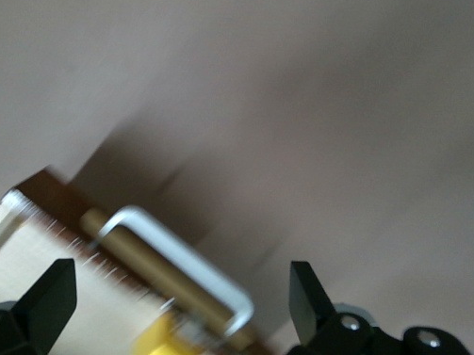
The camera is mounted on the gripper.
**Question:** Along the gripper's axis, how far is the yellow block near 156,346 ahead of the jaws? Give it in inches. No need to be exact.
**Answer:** 6 inches.

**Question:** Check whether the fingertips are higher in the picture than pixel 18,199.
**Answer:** No.

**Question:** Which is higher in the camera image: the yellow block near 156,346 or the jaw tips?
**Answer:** In the camera image, the jaw tips appear higher than the yellow block near 156,346.

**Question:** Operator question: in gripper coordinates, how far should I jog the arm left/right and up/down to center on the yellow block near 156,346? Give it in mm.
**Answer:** Move 39 millimetres to the left and 158 millimetres down.

